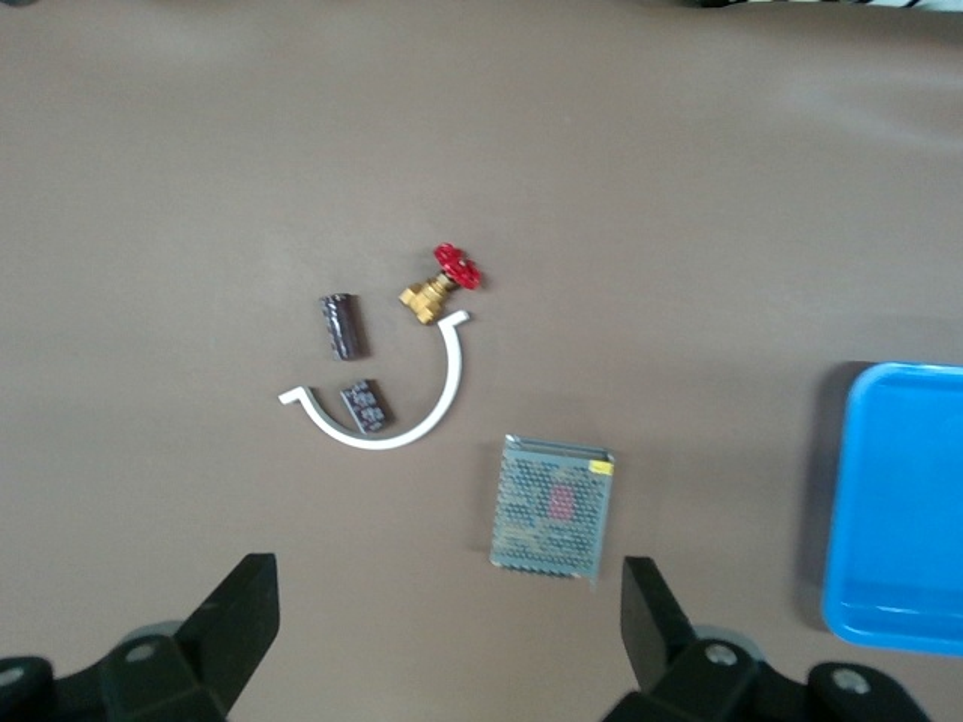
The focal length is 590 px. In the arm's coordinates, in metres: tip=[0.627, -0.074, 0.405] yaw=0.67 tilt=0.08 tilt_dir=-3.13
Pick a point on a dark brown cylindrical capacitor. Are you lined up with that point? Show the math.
Dark brown cylindrical capacitor: at (339, 307)
Spot straight below the gripper: (504, 415)
Offset right in the picture ≈ -0.156 m
Offset up in the picture ≈ 0.108 m
Picture right, in the arm's axes = (cos(yaw), sin(yaw)) = (cos(0.67), sin(0.67)) = (0.784, 0.621)
Picture up, in the arm's axes = (-sin(yaw), cos(yaw)) = (-0.621, 0.784)
Move = offset right × picture right + offset up × picture up = -0.156 × (0.784, 0.621) + 0.108 × (-0.621, 0.784) = (-0.189, -0.012) m
Target = tip + move = (0.627, -0.074) + (-0.189, -0.012) = (0.438, -0.086) m
Distance to move = √((-0.189)² + (-0.012)²) = 0.189 m
Lined up (within 0.02 m)? 0.189 ≥ 0.02, so no
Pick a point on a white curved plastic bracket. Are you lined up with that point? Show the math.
White curved plastic bracket: at (298, 394)
Spot straight below the gripper: (504, 415)
Offset right in the picture ≈ -0.201 m
Offset up in the picture ≈ 0.024 m
Picture right, in the arm's axes = (cos(yaw), sin(yaw)) = (cos(0.67), sin(0.67)) = (0.784, 0.621)
Picture up, in the arm's axes = (-sin(yaw), cos(yaw)) = (-0.621, 0.784)
Move = offset right × picture right + offset up × picture up = -0.201 × (0.784, 0.621) + 0.024 × (-0.621, 0.784) = (-0.172, -0.106) m
Target = tip + move = (0.627, -0.074) + (-0.172, -0.106) = (0.455, -0.180) m
Distance to move = √((-0.172)² + (-0.106)²) = 0.202 m
Lined up (within 0.02 m)? 0.202 ≥ 0.02, so no
